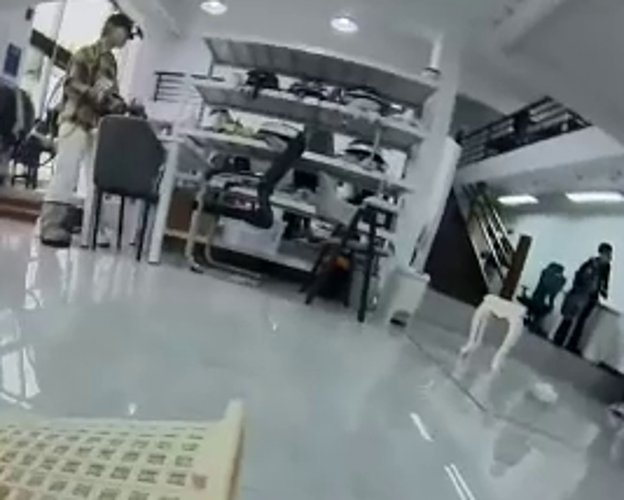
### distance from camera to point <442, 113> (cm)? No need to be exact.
330 centimetres

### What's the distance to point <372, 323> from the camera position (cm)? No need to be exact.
230 centimetres

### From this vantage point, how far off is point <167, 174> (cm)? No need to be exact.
200 centimetres

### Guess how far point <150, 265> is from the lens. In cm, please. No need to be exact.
200 centimetres

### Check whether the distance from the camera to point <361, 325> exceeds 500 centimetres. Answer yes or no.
no

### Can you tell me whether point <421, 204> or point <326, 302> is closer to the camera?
point <326, 302>

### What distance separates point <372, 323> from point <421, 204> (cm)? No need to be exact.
138 centimetres

